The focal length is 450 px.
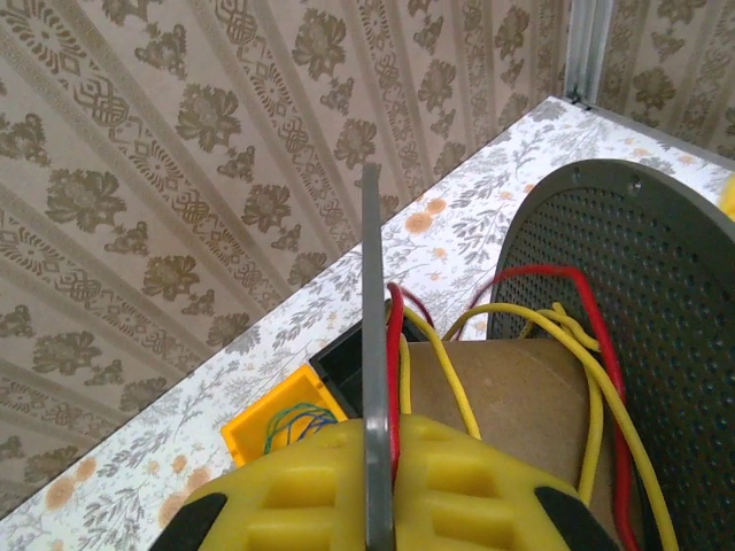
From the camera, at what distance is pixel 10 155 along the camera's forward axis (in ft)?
1.205

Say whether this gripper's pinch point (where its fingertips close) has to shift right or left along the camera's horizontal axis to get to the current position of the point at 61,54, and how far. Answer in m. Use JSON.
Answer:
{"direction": "left", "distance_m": 0.246}

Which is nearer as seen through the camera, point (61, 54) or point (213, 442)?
point (61, 54)

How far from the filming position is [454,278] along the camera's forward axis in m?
0.615

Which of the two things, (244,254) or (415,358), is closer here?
(415,358)

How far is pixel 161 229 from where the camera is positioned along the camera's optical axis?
486 millimetres

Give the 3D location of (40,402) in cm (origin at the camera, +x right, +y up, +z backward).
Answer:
(-39.0, -14.9, -52.2)

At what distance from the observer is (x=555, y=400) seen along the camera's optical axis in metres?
0.118

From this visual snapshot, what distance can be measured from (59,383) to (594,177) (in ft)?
1.991

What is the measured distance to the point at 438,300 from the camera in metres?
0.603

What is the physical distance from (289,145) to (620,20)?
537 mm

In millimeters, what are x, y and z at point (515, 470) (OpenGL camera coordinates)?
(22, -30, -69)

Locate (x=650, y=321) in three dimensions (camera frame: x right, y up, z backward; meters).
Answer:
(0.066, -0.011, -0.104)

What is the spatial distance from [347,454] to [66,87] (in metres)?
0.421

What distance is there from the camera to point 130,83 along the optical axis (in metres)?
0.388

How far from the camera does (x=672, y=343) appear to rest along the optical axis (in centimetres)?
9.7

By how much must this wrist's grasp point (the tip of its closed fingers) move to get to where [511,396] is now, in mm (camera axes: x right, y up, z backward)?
(35, 2, -25)

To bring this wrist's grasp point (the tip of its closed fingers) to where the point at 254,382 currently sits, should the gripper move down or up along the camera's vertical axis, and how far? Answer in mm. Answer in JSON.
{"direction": "down", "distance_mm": 110}

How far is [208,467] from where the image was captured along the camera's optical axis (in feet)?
1.813

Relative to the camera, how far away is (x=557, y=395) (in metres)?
0.119

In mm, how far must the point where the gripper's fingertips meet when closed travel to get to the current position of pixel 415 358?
38

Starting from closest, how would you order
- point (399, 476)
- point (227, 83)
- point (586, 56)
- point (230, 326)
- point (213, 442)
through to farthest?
point (399, 476)
point (227, 83)
point (213, 442)
point (230, 326)
point (586, 56)

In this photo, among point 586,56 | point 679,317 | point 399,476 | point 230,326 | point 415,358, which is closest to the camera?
point 399,476

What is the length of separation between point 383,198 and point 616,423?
1.903 feet

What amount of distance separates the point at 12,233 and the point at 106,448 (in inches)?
13.55

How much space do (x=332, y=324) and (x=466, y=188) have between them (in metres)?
0.297

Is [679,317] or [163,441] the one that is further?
[163,441]
